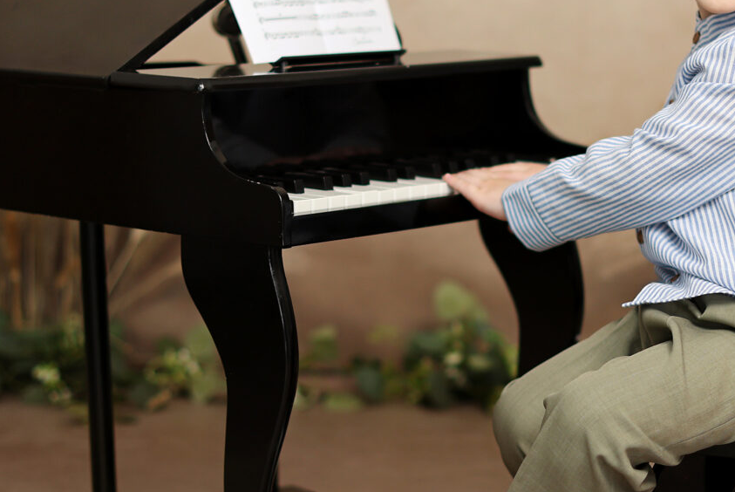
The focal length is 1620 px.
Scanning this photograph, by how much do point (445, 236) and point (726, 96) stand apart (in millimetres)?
2401

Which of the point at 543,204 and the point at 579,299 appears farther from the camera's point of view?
the point at 579,299

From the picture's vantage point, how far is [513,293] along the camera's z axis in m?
3.34

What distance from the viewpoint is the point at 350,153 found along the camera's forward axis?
299 cm

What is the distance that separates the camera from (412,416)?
14.3ft

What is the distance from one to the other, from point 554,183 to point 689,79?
268 mm

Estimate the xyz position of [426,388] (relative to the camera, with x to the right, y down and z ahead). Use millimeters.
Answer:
(164, 390, 4468)

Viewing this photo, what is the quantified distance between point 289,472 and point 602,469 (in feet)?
5.00

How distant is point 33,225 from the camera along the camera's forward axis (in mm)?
4646

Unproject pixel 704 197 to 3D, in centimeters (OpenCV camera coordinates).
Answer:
(52, -7, 247)

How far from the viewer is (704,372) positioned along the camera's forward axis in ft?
7.79

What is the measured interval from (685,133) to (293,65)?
2.60ft

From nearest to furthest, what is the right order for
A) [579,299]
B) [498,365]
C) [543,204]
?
[543,204] → [579,299] → [498,365]

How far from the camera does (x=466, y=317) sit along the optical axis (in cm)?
463

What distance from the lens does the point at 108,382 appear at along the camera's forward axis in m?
3.29

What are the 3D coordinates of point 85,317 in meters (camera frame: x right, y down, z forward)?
(-0.55, 0.14, 3.20)

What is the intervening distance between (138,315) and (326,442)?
0.99 m

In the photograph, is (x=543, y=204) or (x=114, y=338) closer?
(x=543, y=204)

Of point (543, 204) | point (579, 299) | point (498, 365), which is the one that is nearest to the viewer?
point (543, 204)

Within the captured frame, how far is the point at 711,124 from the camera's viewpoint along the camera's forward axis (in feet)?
7.92

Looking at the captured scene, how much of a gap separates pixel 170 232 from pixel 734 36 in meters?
0.97

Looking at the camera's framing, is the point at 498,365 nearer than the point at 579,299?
No

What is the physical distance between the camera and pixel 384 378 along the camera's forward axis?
4.57 meters
